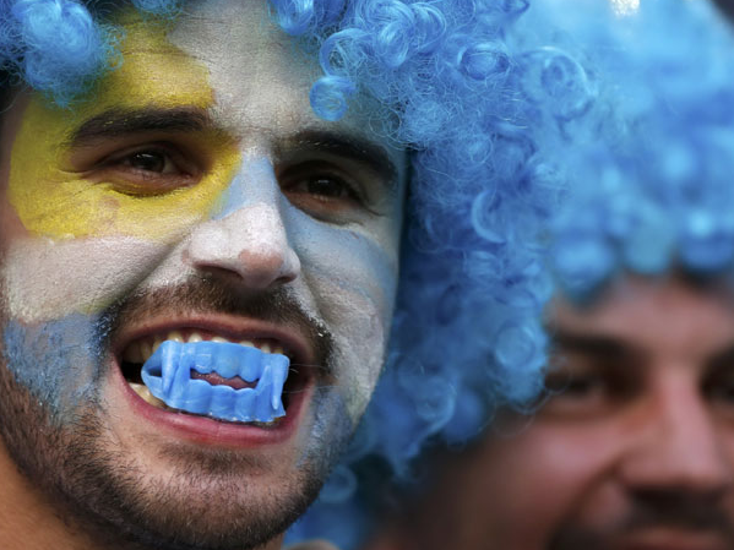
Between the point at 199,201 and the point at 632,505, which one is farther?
the point at 632,505

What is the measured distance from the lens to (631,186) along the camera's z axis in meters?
3.81

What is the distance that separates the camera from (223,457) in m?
2.44

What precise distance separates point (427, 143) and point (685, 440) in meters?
1.34

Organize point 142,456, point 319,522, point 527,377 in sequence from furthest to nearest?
1. point 319,522
2. point 527,377
3. point 142,456

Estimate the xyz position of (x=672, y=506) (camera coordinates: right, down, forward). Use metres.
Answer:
(0.86, 0.66, 3.60)

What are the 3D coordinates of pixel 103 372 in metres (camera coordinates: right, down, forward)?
(-0.52, 0.19, 2.45)

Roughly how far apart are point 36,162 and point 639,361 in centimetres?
191

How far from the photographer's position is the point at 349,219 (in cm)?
275

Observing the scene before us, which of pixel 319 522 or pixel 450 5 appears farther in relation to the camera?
pixel 319 522

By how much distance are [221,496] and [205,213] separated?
556mm

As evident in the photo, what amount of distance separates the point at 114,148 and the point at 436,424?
1.29m

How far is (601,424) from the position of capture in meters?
3.69

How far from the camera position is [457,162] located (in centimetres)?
294

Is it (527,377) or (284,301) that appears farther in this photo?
(527,377)

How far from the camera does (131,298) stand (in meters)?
2.46

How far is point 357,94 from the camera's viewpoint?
2664 millimetres

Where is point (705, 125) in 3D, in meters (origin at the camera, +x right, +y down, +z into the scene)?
(1.05, -0.46, 3.93)

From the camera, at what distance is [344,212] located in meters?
2.74

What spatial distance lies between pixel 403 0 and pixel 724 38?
1.88 metres

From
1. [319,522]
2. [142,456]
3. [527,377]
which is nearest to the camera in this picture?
[142,456]

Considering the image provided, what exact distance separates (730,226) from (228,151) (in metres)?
1.84

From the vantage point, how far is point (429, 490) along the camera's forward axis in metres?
3.81
